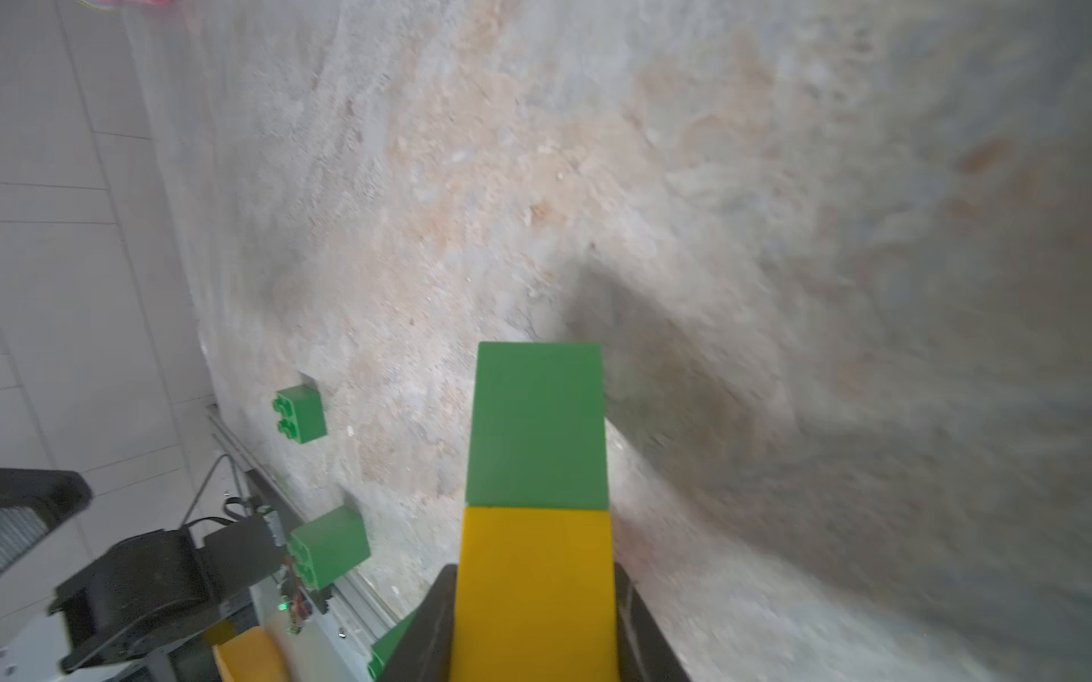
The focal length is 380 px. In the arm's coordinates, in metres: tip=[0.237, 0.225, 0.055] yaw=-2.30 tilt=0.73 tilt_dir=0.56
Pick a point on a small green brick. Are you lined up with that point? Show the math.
Small green brick: pixel (297, 403)
Where the gripper would land if it went straight down: (619, 493)
Error right in the image ~ -0.240 m
Error up in the image ~ -0.028 m, after correcting for the viewing angle (in raw pixels, the point is above the landing spot)
Image right, in the arm's axes = (cos(yaw), sin(yaw)) = (cos(-2.30), sin(-2.30)) = (-0.666, -0.746)
Image up, in the arm's axes = (-sin(yaw), cos(yaw)) = (0.746, -0.666)
Move = error right * image right + error up * image up = -0.240 * (-0.666, -0.746) + (-0.028) * (0.746, -0.666) = (0.139, 0.198) m
Target = tip + move = (0.237, 0.225) + (0.139, 0.198) = (0.376, 0.423) m
Distance to move = sqrt(0.139**2 + 0.198**2) = 0.242 m
Lined up (within 0.02 m)? 0.242 >= 0.02, so no
